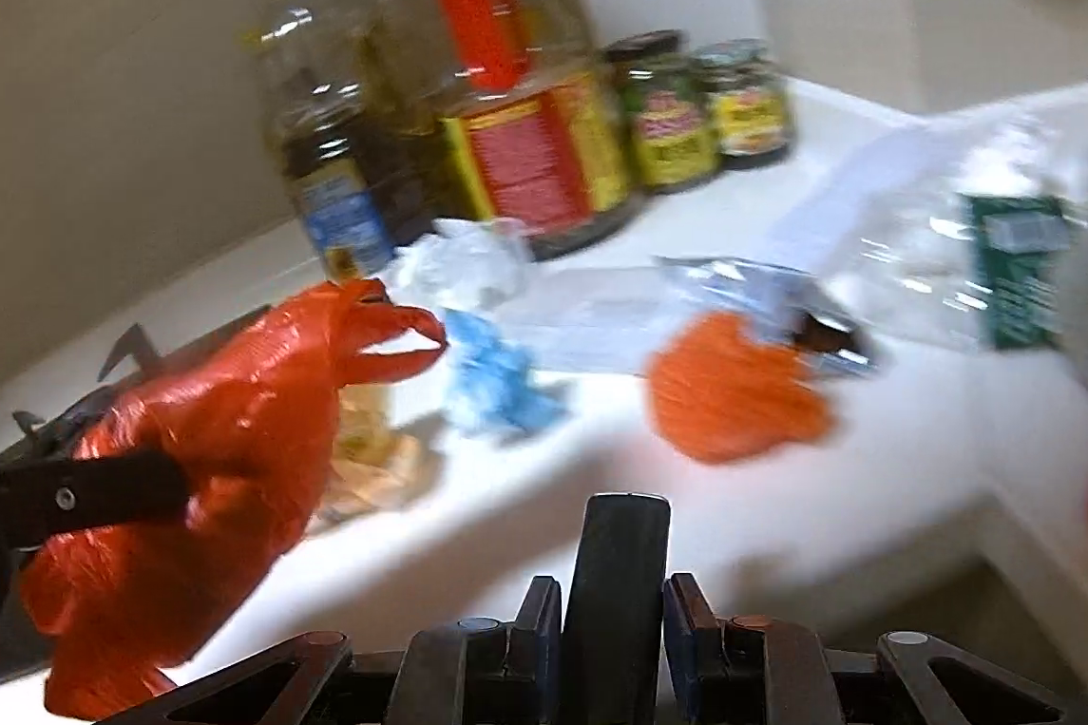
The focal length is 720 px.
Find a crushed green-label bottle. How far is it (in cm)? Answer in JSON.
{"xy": [1011, 258], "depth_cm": 29.1}
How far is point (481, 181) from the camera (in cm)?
47.8
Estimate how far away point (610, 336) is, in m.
0.398
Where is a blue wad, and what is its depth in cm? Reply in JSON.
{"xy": [499, 382], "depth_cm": 32.1}
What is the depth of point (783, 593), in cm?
23.3
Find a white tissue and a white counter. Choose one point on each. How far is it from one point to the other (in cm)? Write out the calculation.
White tissue: pixel (460, 261), depth ≈ 44.8 cm
White counter: pixel (517, 496), depth ≈ 31.1 cm
Gap across the image ≈ 14.7 cm
Depth gap = 44.8 - 31.1 = 13.7 cm
Total distance = √(gap across the image² + depth gap²) = √(14.7² + 13.7²) = 20.1 cm
